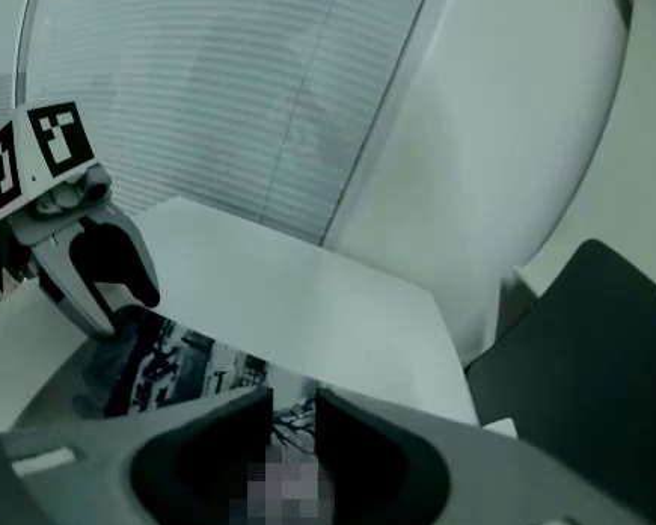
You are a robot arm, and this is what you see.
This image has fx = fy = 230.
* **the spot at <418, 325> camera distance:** 38.0 cm.
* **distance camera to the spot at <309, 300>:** 32.0 cm.
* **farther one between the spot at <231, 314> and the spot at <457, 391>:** The spot at <457, 391>.
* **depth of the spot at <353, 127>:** 40.4 cm.
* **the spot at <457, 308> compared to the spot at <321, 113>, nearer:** The spot at <321, 113>.
